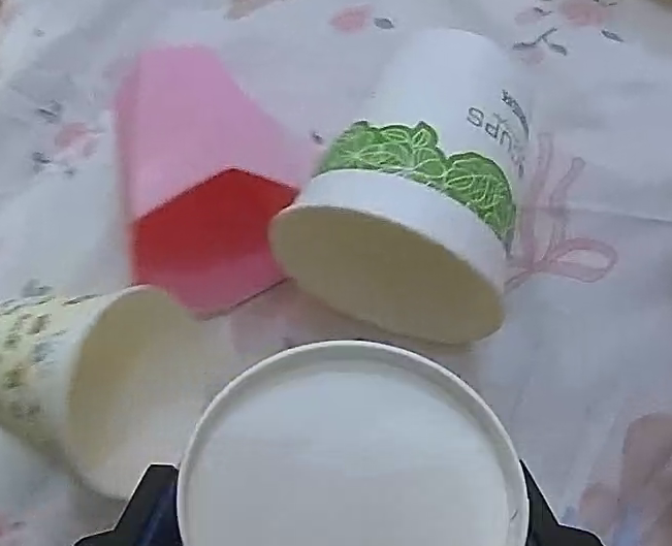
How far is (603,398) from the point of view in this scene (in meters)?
0.176

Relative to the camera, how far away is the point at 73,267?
0.270m

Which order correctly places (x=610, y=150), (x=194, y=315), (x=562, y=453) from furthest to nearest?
(x=194, y=315), (x=610, y=150), (x=562, y=453)

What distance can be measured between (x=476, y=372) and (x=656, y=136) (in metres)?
0.106

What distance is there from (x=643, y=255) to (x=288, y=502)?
5.94 inches

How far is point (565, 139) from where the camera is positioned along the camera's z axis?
213 mm

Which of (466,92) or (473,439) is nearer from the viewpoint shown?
(473,439)

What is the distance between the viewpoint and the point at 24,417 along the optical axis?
0.598ft

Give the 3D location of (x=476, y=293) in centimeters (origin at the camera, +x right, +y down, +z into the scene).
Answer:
(3.7, 0.5, 16.4)

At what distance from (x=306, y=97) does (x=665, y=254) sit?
0.515ft

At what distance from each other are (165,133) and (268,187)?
4.2cm

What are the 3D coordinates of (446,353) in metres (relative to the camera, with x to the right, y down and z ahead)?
(0.036, 0.026, 0.202)

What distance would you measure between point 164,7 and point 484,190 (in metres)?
0.245

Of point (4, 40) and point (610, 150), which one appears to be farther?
point (4, 40)

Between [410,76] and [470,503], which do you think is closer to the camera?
[470,503]

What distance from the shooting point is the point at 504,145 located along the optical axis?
17.6 cm

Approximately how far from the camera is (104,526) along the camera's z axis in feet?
0.704

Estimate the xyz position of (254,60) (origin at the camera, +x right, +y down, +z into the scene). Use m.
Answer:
(-0.038, -0.099, 0.284)

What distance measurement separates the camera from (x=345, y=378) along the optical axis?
10.1 cm

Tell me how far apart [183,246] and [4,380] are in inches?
2.94

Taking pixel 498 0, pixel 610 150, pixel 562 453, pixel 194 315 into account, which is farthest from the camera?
pixel 498 0

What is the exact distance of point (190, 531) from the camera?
87mm

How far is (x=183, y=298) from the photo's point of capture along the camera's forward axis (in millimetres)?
218
